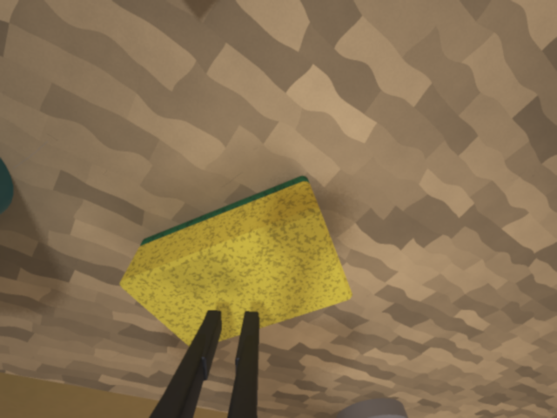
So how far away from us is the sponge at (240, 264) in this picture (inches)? Roughly 5 in from the viewpoint.
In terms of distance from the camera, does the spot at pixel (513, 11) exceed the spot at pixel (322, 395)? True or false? false
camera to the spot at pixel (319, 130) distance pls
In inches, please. 5 in.
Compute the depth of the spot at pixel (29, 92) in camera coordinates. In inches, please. Roughly 5 in.
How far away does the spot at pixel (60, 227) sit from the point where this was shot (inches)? It's roughly 6 in from the lens.
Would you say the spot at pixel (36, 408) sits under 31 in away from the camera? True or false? false
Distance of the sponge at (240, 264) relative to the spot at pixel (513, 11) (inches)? They're about 7 in apart.
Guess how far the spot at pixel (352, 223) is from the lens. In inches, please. Estimated at 7 in.
